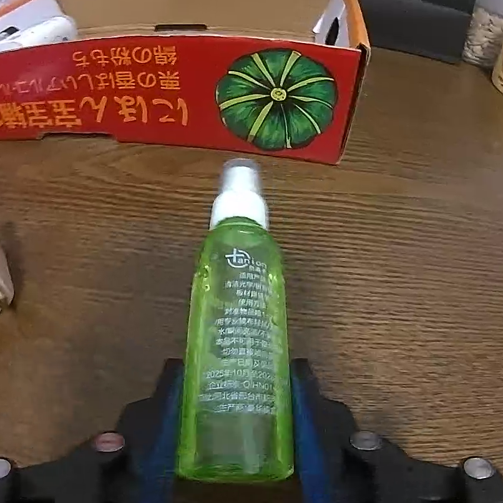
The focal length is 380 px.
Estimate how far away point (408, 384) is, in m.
0.13
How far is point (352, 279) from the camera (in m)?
0.15
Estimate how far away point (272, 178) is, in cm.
19.2
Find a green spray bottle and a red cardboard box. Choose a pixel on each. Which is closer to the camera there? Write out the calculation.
Green spray bottle: at (237, 384), depth: about 9.7 cm
Red cardboard box: at (241, 60), depth: about 15.7 cm
Comparison: 9.7 < 15.7
Answer: green spray bottle
